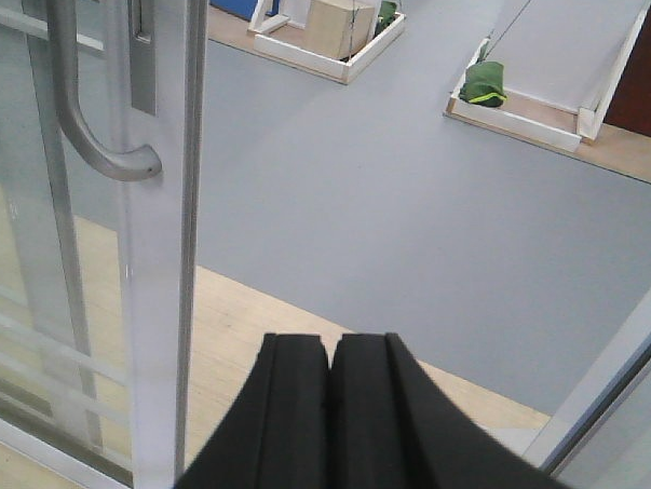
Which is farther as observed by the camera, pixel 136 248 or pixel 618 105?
pixel 618 105

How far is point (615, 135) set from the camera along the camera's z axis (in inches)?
110.85

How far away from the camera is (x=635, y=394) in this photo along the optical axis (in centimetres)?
42.6

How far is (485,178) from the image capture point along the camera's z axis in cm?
221.7

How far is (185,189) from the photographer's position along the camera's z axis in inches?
19.49

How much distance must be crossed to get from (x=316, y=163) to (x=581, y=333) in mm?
1081

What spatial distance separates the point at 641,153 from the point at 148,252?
2.825 meters

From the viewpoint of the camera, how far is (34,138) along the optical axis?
539 mm

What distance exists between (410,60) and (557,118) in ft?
2.982

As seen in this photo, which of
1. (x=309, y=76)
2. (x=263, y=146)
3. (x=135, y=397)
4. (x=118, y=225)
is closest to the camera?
(x=118, y=225)

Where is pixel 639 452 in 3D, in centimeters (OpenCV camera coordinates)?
(26.5, 17.6, 45.9)

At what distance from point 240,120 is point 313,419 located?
2.237 m

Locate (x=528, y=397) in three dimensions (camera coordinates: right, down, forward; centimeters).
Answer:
(51.1, 38.6, 136.6)

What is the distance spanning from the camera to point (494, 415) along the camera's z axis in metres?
1.278

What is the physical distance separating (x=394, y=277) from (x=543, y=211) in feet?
2.731

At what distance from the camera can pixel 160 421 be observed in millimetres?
738

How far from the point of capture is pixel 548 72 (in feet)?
9.520

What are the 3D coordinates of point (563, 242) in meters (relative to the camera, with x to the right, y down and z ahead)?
(0.860, -0.008, 1.947)

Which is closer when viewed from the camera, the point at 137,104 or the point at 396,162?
the point at 137,104

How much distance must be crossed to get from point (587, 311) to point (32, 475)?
1.513 meters

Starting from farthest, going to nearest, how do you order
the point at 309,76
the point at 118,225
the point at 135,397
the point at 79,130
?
1. the point at 309,76
2. the point at 135,397
3. the point at 118,225
4. the point at 79,130

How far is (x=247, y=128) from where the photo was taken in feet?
7.159

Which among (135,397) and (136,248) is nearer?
(136,248)
